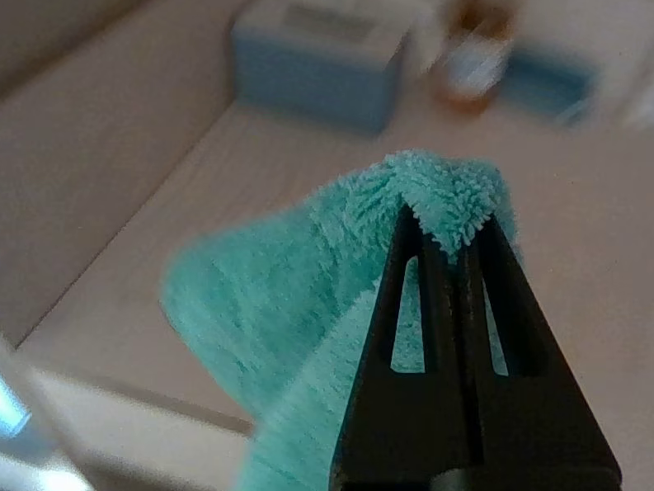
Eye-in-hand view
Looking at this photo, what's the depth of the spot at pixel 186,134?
0.499 m
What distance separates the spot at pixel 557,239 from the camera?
0.464 m
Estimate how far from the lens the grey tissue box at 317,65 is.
0.507 m
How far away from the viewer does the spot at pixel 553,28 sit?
0.595 m
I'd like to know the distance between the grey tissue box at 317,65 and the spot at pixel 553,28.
0.301 m
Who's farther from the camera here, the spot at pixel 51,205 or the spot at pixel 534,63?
the spot at pixel 534,63
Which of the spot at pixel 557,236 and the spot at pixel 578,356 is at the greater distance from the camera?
the spot at pixel 557,236
